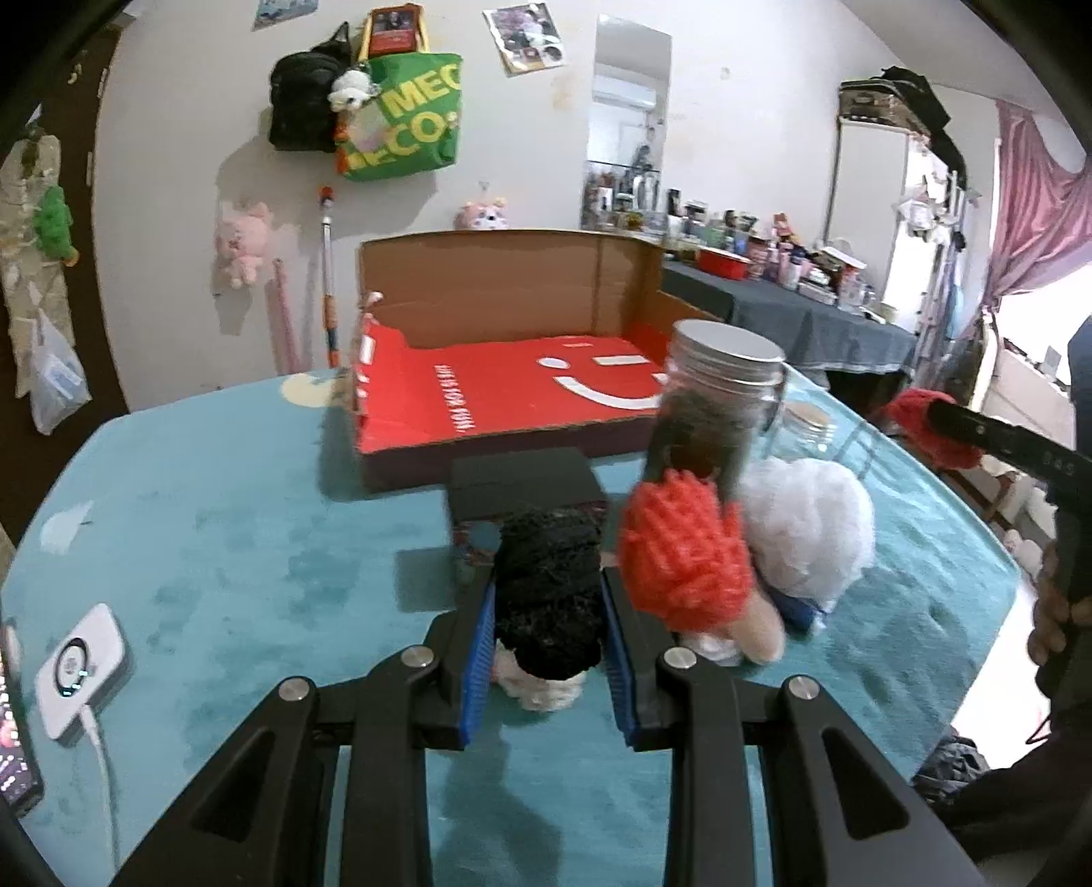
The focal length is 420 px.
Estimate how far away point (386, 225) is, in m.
1.033
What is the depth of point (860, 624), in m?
0.191
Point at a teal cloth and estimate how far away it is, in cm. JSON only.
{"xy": [237, 549], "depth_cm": 20.7}
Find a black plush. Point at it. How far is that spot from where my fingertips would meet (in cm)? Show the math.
Where the fingertips would meet: at (546, 582), depth: about 13.1 cm
Black plush: at (551, 620), depth: about 9.9 cm
Ahead = object depth - fingertip depth = 9.9 - 13.1 = -3.2 cm
Right of the fingertips: about 0.1 cm
Down from the fingertips: about 0.1 cm
Total distance = sqrt(ahead^2 + right^2 + down^2) = sqrt((-3.2)^2 + 0.1^2 + 0.1^2) = 3.2 cm
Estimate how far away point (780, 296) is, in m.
0.956
